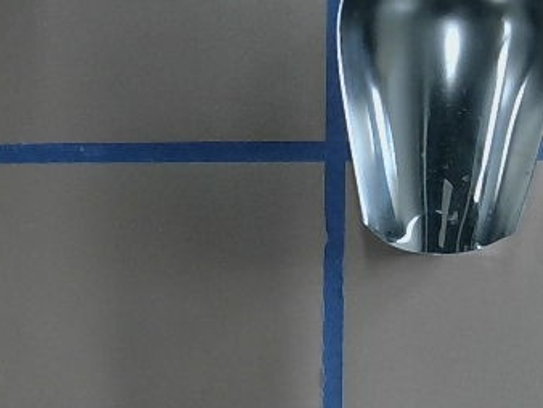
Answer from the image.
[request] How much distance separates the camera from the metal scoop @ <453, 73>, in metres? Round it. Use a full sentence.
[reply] From the viewpoint of this photo, the metal scoop @ <453, 73> is 0.32 metres away.
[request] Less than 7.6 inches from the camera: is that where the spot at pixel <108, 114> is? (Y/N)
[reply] N.
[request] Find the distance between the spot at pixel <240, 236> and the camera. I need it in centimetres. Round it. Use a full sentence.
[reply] In this image, the depth of the spot at pixel <240, 236> is roughly 37 centimetres.
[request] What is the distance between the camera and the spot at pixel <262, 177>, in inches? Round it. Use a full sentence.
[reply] Looking through the camera, the spot at pixel <262, 177> is about 14 inches away.
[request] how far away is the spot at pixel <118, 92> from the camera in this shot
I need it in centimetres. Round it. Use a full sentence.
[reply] The spot at pixel <118, 92> appears at a camera distance of 38 centimetres.
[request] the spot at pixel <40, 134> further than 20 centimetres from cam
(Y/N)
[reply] Y.
